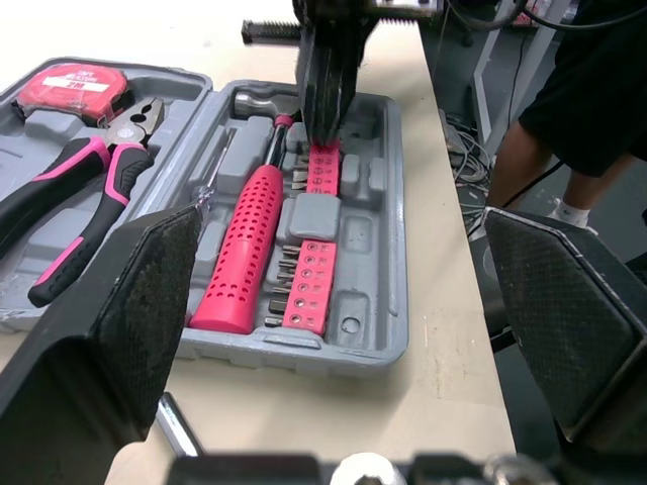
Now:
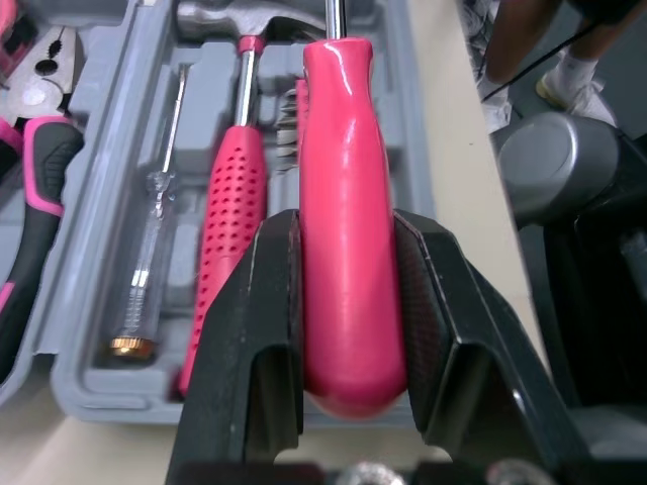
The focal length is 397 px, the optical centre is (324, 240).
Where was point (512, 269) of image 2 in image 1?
[465, 285]
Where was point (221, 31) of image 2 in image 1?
[264, 112]
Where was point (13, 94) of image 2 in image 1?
[112, 130]
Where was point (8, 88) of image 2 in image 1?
[109, 126]
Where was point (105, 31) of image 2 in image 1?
[183, 103]
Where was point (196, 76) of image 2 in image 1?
[241, 134]
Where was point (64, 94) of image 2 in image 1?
[146, 134]
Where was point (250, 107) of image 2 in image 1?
[277, 156]
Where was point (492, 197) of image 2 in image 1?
[454, 236]
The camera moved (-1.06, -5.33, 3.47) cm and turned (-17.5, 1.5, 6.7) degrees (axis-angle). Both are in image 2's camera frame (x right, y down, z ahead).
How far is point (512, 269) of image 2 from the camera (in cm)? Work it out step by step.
In image 1: (465, 285)
Lens distortion: small
With the camera's turn undone = (465, 285) rotated by (17.5, -1.5, -6.7) degrees = (453, 146)
Disparity in y = 146 - 269 = -123 px
Pixels from centre = 146 - 240 = -94 px
Depth = (focal length * move down - pixels from centre * move ahead) / disparity = (397 * (-5.33) - (-94) * 3.47) / (-123) = (-2116.01 - (-326.18)) / (-123) = -1789.83 / (-123) = 14.6 cm
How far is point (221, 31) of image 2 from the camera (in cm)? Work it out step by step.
In image 1: (264, 112)
Lens distortion: small
With the camera's turn undone = (264, 112) rotated by (17.5, -1.5, -6.7) degrees = (218, -32)
Disparity in y = -32 - 31 = -63 px
Pixels from centre = -32 - 240 = -272 px
Depth = (focal length * move down - pixels from centre * move ahead) / disparity = (397 * (-5.33) - (-272) * 3.47) / (-63) = (-2116.01 - (-943.84)) / (-63) = -1172.17 / (-63) = 18.6 cm
